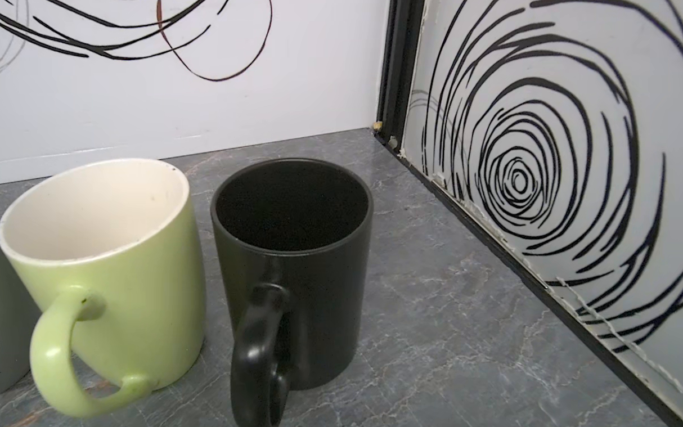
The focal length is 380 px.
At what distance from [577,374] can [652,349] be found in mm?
91

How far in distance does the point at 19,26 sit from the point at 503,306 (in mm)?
495

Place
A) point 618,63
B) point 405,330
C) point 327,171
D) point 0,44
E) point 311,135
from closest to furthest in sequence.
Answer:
point 327,171 < point 405,330 < point 618,63 < point 0,44 < point 311,135

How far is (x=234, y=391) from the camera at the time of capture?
0.456 feet

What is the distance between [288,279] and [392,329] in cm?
11.4

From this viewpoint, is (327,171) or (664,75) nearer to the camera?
(327,171)

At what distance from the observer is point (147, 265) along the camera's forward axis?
0.484 feet

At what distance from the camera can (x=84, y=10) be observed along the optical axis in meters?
0.367

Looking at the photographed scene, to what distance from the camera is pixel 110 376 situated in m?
0.175

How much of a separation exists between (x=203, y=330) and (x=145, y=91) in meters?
0.312

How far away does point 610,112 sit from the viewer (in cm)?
29.0

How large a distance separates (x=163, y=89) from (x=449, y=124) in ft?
1.073

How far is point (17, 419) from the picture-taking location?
177 millimetres

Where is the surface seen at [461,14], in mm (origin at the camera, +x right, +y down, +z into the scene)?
(115, -182, 410)

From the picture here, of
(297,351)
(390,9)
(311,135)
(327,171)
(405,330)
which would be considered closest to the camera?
(297,351)

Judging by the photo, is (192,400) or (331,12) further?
(331,12)

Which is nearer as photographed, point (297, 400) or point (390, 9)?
point (297, 400)

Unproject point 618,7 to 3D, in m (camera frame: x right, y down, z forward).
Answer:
(0.175, -0.122, 0.279)

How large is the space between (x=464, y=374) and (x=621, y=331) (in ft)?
0.499

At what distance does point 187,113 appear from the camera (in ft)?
1.451

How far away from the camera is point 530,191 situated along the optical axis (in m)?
0.361

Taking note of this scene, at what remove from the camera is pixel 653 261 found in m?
0.274

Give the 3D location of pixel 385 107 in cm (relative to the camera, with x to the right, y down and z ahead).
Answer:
(5.3, -12.7, 51.7)
